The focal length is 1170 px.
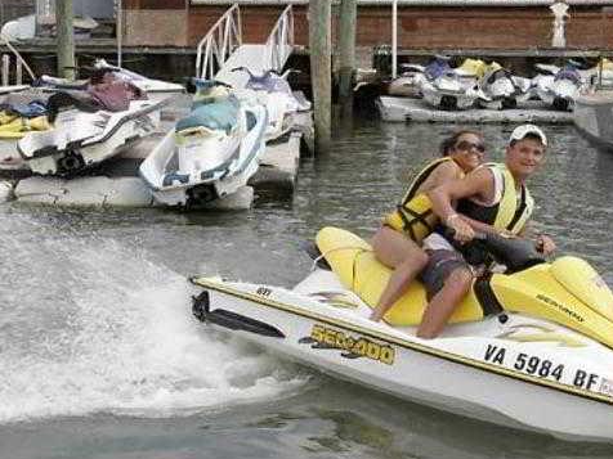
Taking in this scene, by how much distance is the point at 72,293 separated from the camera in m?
9.84

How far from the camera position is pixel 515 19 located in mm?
33152

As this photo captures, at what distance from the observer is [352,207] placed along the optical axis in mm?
15473

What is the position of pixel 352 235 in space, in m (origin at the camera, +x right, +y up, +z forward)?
(0.34, -0.05, 8.72)

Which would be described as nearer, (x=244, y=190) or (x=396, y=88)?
(x=244, y=190)

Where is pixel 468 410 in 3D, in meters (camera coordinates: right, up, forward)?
(0.97, -1.09, 7.09)

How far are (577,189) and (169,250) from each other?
742 cm

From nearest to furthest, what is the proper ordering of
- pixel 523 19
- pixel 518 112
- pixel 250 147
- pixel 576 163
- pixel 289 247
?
pixel 289 247, pixel 250 147, pixel 576 163, pixel 518 112, pixel 523 19

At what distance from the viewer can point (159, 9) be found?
3410 centimetres

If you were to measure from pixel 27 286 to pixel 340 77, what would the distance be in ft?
61.5

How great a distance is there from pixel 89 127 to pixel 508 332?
9.50m

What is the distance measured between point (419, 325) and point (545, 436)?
108cm

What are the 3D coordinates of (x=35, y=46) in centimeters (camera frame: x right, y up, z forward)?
(-740, 499, 3177)

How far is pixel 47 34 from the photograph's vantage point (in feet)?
116

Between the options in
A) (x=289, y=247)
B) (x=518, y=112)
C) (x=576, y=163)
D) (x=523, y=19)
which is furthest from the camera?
(x=523, y=19)

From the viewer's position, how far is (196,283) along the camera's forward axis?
8711 millimetres

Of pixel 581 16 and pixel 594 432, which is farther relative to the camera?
pixel 581 16

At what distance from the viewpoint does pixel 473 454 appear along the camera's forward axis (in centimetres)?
668

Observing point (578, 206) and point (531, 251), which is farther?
point (578, 206)

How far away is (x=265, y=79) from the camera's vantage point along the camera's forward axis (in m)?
21.3

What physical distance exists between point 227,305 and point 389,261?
1.29m

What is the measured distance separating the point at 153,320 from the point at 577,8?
2654cm

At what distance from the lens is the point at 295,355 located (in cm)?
794
